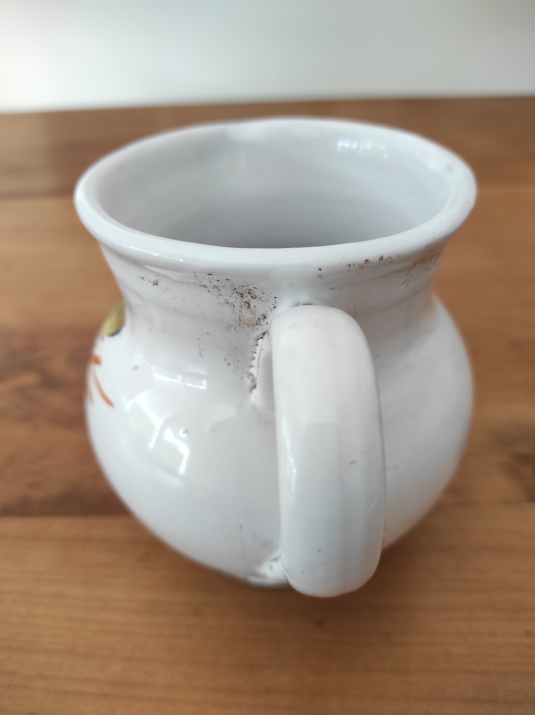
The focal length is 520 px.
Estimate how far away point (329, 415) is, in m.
0.100
